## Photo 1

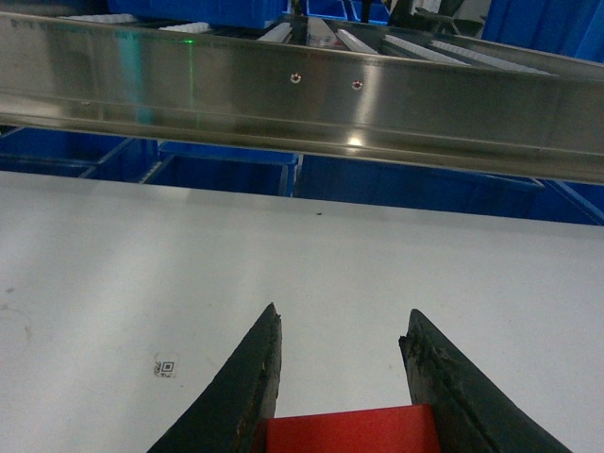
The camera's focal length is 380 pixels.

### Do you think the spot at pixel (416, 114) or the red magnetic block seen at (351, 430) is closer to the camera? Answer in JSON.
{"answer": "red magnetic block seen at (351, 430)"}

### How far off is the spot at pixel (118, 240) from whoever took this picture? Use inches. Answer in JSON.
{"answer_in": 15.1}

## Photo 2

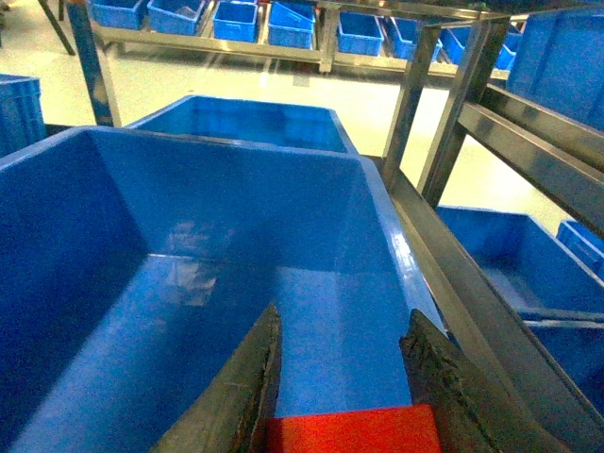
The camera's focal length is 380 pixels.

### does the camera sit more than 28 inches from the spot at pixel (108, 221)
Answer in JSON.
{"answer": false}

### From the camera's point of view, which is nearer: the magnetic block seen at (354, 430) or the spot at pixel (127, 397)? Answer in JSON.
{"answer": "magnetic block seen at (354, 430)"}

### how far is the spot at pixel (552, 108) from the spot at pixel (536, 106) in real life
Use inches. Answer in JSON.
{"answer_in": 5.4}

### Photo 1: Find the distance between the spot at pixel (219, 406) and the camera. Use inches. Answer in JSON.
{"answer_in": 2.6}

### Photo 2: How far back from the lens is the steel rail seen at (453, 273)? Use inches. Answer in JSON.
{"answer_in": 22.4}

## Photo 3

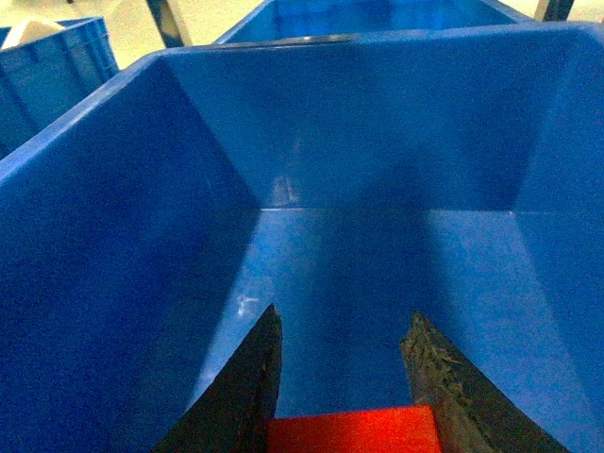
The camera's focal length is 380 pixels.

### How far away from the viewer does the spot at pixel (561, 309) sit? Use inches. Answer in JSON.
{"answer_in": 11.0}

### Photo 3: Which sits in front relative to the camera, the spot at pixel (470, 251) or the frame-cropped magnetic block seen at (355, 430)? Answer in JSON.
{"answer": "frame-cropped magnetic block seen at (355, 430)"}

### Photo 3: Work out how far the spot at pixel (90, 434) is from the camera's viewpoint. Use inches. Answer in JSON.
{"answer_in": 9.6}

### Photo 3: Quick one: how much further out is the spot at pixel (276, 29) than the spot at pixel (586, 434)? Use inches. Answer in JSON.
{"answer_in": 16.5}

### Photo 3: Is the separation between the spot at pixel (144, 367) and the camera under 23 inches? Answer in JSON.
{"answer": true}

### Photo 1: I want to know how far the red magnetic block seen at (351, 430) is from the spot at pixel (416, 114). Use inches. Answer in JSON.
{"answer_in": 14.0}

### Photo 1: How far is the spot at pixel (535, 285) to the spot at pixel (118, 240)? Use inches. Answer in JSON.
{"answer_in": 17.3}

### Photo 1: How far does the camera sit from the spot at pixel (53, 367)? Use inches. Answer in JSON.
{"answer_in": 11.0}

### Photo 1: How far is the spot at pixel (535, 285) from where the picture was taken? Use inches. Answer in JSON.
{"answer_in": 16.0}

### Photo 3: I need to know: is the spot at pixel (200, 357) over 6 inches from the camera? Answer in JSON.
{"answer": true}

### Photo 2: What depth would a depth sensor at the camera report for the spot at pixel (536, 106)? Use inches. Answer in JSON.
{"answer_in": 24.5}

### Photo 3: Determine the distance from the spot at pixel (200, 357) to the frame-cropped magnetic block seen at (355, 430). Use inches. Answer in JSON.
{"answer_in": 9.9}

